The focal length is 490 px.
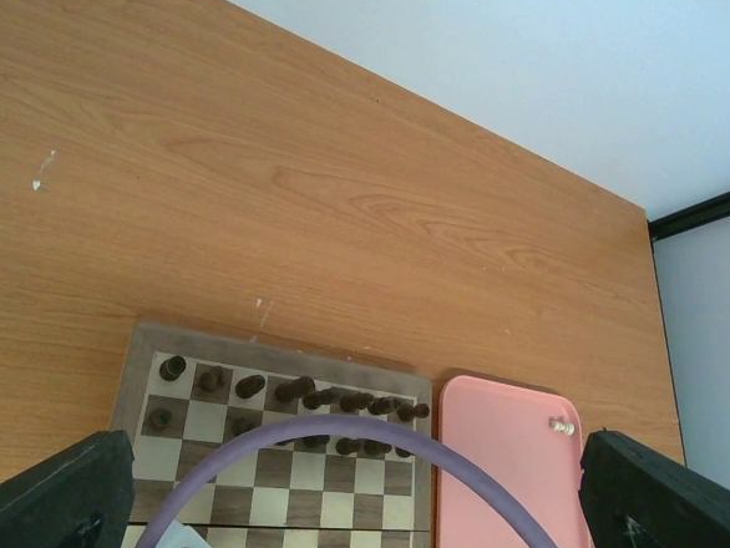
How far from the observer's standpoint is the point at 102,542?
0.269 feet

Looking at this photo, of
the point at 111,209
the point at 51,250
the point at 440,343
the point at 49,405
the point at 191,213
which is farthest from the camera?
the point at 440,343

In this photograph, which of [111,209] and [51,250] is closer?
[51,250]

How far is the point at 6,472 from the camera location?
321 millimetres

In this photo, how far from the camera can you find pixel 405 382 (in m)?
0.482

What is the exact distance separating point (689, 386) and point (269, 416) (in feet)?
2.449

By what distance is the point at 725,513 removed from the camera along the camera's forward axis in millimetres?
62

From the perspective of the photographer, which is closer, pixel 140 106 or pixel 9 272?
pixel 9 272

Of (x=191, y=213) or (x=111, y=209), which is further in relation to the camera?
(x=191, y=213)

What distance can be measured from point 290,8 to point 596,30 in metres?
0.345

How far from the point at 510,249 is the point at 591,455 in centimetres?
59.5

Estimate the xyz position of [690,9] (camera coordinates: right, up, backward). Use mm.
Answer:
(343, 279, -524)

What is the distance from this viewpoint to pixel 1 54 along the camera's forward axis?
40.5 cm

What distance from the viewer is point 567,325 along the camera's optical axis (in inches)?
26.63

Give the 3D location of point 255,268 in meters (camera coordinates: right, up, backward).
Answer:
(-0.104, 0.005, -0.464)

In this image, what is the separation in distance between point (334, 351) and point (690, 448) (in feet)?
2.182

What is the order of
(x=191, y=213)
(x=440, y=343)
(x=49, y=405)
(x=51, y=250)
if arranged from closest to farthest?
1. (x=49, y=405)
2. (x=51, y=250)
3. (x=191, y=213)
4. (x=440, y=343)

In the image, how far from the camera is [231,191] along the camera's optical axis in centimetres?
47.5

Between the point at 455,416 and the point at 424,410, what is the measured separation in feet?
0.295

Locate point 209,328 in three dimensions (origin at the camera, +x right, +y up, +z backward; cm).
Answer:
(-13.6, -4.8, -42.3)

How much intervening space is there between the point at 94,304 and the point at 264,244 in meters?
0.160

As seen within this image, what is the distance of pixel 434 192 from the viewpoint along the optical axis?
620 mm

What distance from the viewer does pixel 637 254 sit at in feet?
2.720
